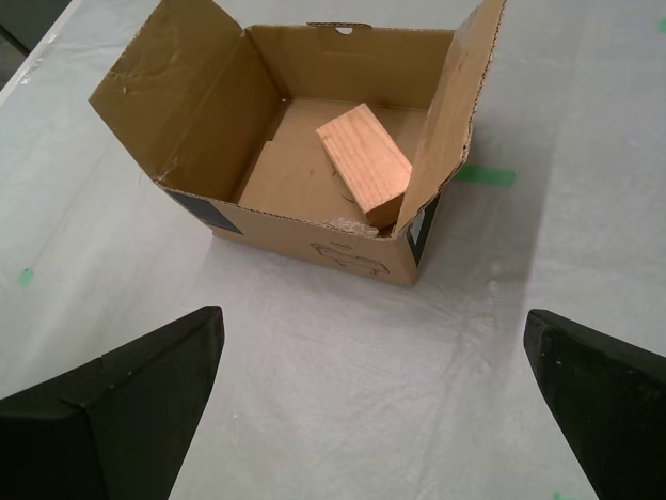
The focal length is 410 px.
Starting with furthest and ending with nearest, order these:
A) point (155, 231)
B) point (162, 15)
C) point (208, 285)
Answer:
point (155, 231), point (208, 285), point (162, 15)

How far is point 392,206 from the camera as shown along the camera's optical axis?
378 mm

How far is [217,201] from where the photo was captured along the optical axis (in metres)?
0.350

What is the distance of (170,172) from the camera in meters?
0.391

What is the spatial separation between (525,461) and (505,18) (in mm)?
463

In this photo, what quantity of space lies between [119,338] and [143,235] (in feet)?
0.403

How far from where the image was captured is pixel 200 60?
399mm

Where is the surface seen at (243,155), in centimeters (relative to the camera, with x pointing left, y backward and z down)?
(10.2, -48.0, -10.8)

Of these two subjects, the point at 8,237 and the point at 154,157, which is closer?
the point at 154,157

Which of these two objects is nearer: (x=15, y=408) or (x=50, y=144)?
(x=15, y=408)

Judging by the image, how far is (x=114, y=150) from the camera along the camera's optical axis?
1.911 feet

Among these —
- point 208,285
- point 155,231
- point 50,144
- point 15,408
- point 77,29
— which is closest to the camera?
point 15,408

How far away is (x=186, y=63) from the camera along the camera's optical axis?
1.273 ft

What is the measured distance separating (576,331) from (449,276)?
0.286m

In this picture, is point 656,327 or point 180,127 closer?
point 656,327

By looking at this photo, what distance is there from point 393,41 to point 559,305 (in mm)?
273

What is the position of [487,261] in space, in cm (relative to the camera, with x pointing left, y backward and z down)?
(-13.7, -36.8, 1.0)

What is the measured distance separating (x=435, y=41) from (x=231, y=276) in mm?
298

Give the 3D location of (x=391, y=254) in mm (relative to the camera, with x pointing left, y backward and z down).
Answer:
(-43, -311, 4)

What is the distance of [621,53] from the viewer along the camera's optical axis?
0.419 m

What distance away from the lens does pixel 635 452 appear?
0.073m

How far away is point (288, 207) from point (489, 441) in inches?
11.22

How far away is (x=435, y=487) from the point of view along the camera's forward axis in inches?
12.14
